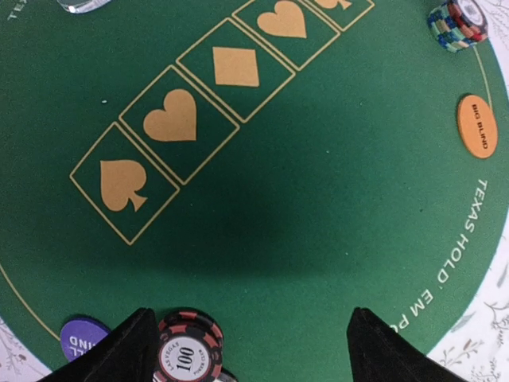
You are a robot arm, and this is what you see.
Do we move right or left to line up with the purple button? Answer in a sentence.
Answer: Measured against the claw, the purple button lies left.
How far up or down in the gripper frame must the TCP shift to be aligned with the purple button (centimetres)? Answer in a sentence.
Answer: Relative to where the jaws point in the wrist view, the purple button is 4.9 cm down.
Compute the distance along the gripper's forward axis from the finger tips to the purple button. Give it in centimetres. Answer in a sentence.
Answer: Looking down the gripper's axis, the fingertips are behind the purple button by 1.4 cm.
